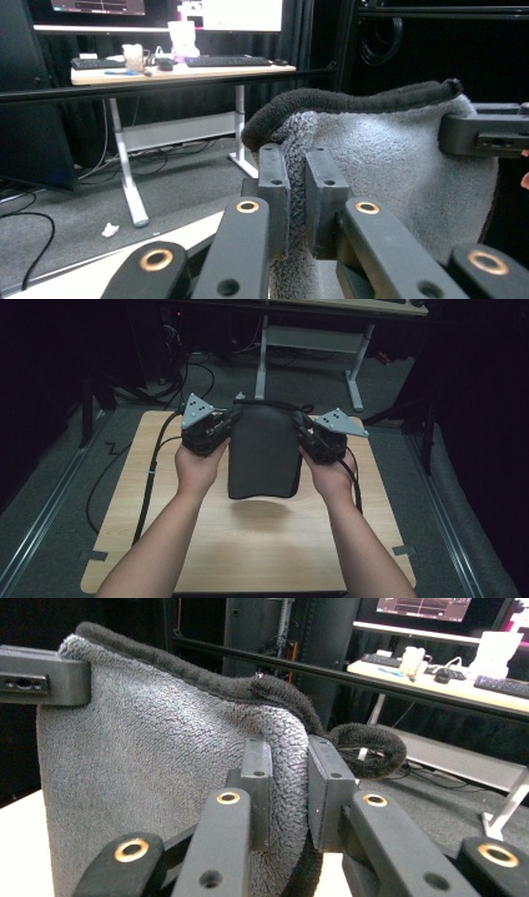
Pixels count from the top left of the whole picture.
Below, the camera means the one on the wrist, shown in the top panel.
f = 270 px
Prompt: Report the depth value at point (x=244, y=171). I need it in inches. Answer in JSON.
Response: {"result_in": 73.0}

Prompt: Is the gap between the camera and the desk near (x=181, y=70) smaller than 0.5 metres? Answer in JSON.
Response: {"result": false}

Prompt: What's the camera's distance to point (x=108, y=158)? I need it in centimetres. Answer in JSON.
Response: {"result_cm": 179.6}

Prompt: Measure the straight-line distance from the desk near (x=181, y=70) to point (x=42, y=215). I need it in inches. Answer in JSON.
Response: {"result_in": 41.5}

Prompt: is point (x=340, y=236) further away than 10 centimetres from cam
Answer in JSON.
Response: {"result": false}

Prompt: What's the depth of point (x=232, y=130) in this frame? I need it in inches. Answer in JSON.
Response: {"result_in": 74.1}

